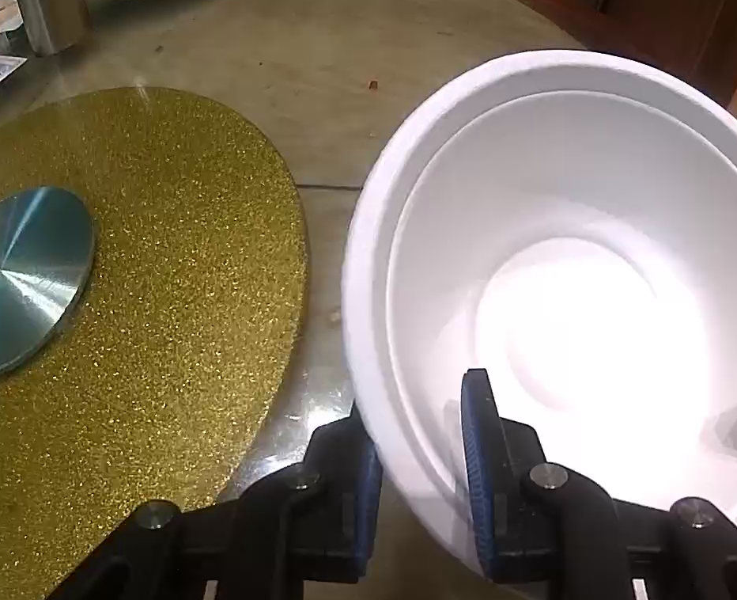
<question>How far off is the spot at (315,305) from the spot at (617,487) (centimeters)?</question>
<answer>14.3</answer>
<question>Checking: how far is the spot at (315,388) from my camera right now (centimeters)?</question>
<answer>19.5</answer>
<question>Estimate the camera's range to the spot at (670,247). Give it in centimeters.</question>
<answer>14.3</answer>
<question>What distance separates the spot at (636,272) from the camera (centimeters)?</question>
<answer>15.0</answer>
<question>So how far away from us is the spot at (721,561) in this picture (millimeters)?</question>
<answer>50</answer>
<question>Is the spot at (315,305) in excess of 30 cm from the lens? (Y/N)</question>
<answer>N</answer>
